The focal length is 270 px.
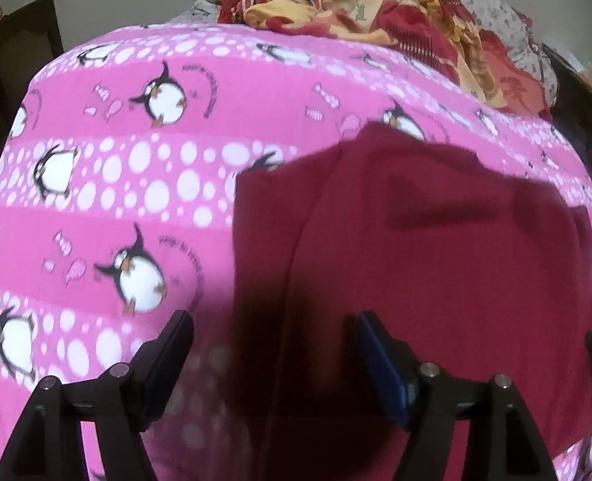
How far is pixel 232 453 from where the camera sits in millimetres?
113

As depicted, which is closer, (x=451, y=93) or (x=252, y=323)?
(x=252, y=323)

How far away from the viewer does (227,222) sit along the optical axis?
180mm

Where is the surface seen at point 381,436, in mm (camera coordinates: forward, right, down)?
(98, 42, 90)

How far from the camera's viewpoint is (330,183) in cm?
17.0

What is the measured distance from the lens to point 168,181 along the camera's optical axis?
17.6 cm

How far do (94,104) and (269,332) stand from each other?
0.233 m

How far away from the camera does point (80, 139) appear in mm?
165

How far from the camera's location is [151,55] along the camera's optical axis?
0.171 meters

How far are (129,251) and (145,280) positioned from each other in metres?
0.024

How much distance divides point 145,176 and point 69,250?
0.258 ft

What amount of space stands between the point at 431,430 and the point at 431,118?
0.235 meters

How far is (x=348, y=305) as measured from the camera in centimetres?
13.1

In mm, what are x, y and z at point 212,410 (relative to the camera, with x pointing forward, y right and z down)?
(124, -44, 94)

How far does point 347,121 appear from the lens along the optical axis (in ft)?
0.625

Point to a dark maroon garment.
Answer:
[435, 264]

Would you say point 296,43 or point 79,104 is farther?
point 296,43

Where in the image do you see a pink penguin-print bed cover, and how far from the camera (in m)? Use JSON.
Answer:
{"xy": [110, 192], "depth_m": 0.163}

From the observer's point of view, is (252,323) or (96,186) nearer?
(252,323)
